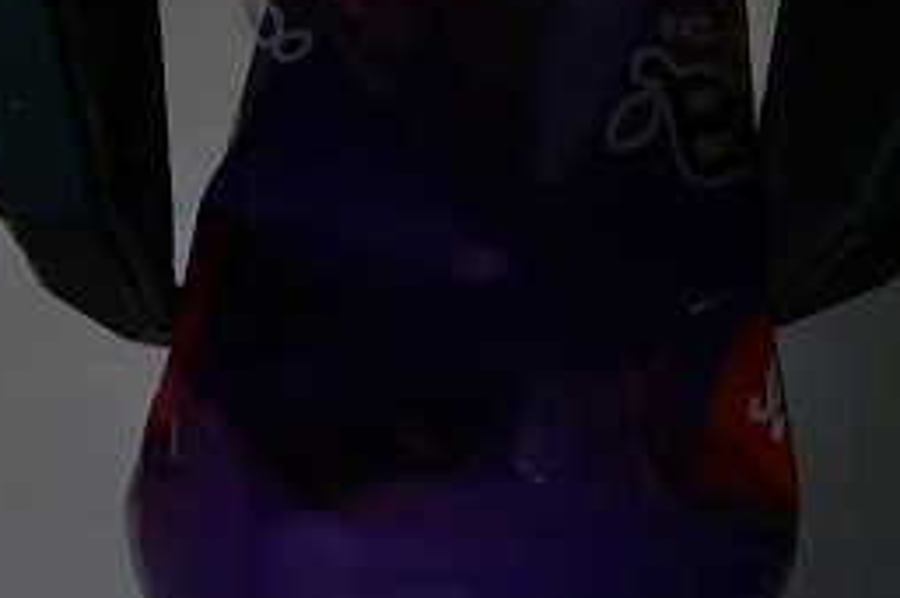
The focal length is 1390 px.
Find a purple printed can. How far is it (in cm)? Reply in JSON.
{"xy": [467, 487], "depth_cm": 8.6}
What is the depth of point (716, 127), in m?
0.09
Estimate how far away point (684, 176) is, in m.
0.09
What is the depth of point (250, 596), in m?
0.09
